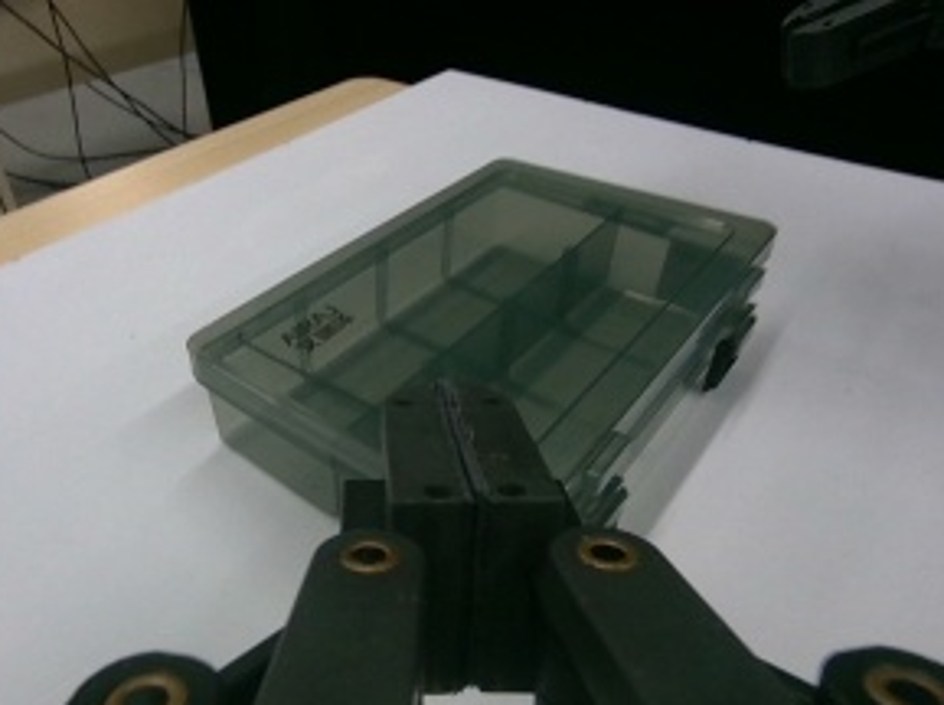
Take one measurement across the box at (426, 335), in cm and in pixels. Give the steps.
Physical size ≈ 19.5 cm
Endpoints: (211, 325), (736, 351)
Size in pixels = √((736 − 211)² + (351 − 325)²) = 526 px
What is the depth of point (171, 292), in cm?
34.5
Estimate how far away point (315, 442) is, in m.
0.214
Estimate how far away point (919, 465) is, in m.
0.258
